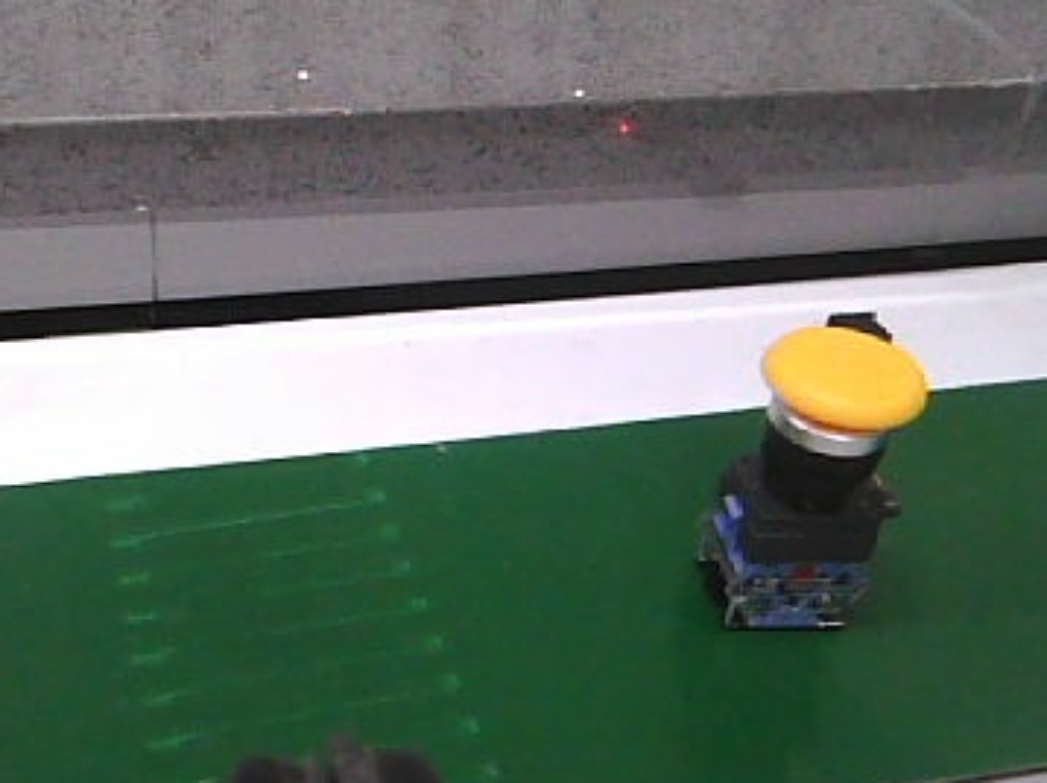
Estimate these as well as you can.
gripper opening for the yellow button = 3.5 cm.
